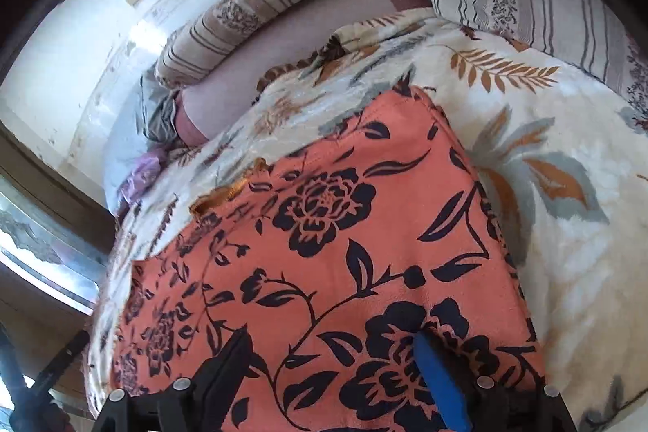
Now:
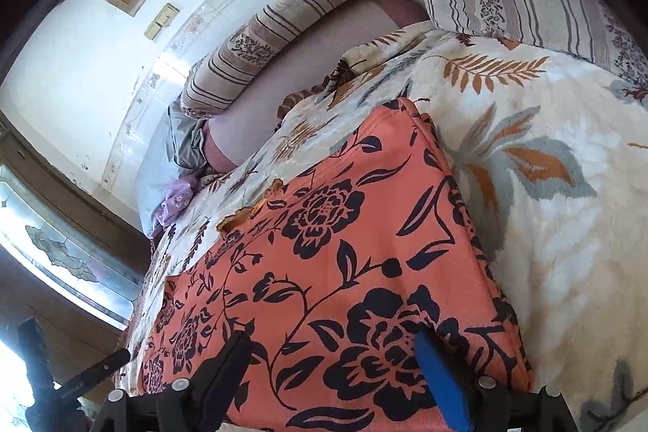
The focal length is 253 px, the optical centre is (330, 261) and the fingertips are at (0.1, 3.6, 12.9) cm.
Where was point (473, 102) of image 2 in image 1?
[484, 101]
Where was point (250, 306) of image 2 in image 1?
[238, 307]
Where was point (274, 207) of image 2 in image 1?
[258, 190]
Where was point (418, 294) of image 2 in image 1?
[443, 307]
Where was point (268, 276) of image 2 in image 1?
[258, 272]
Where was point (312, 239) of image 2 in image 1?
[312, 234]
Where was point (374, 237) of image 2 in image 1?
[392, 241]
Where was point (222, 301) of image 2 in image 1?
[201, 297]
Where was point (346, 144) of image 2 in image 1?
[344, 127]
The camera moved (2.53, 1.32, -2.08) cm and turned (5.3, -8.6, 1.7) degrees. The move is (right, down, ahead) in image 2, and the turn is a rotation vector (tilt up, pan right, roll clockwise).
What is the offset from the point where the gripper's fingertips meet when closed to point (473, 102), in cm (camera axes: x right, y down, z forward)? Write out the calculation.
In image 1: (484, 101)
Lens distortion: too large to triangulate
Depth by eye: about 16.6 cm
Right of the camera: about 12.9 cm
Down from the camera: about -14.3 cm
Offset = (right, down, depth) - fingertips = (12.9, -14.3, 16.6) - (0.1, 3.6, 12.9) = (12.8, -17.9, 3.7) cm
Between the fingers? no
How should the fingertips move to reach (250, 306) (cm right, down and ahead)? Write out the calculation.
In image 1: (238, 307)
Lens distortion: small
With the camera's turn undone = (238, 307) rotated by (-5.3, 8.6, -1.7) degrees = (279, 331)
Disparity in x = 279 - 250 = 29 px
Pixels from centre = 279 - 330 = -51 px
Depth = (focal length * move right - pixels from centre * move ahead) / disparity = (253 * 2.53 - (-51) * (-2.08)) / 29 = (640.09 - 106.08) / 29 = 534.01 / 29 = 18.4 cm
Right of the camera: about -6.1 cm
Down from the camera: about 3.4 cm
Offset = (right, down, depth) - fingertips = (-6.1, 3.4, 18.4) - (0.1, 3.6, 12.9) = (-6.2, -0.2, 5.5) cm
Between the fingers? no
